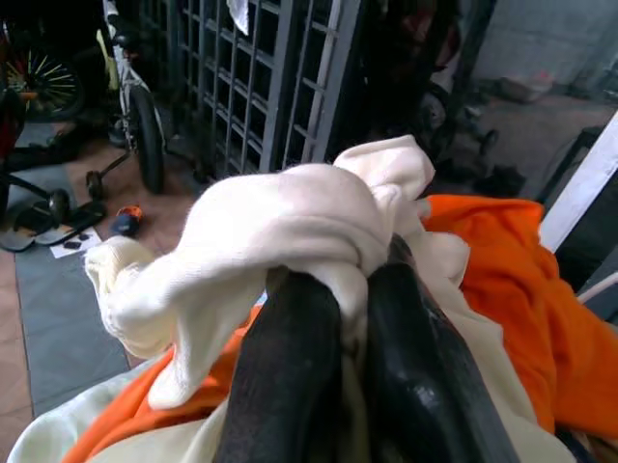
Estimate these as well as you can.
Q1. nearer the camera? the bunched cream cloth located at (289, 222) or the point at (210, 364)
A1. the bunched cream cloth located at (289, 222)

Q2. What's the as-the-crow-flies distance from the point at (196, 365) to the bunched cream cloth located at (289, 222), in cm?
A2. 5.1 cm

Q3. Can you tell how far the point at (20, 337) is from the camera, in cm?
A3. 91.8 cm

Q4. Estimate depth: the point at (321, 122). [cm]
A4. 100.5 cm

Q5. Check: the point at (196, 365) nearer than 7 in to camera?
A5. yes

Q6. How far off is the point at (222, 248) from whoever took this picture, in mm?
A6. 67 mm

